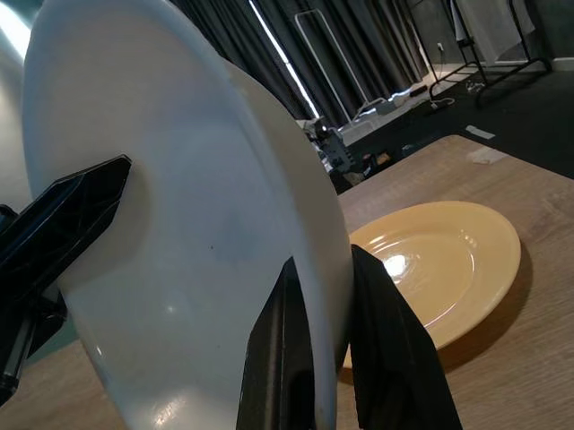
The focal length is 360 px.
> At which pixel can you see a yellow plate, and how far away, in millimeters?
column 439, row 260, 297 mm
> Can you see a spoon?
nope
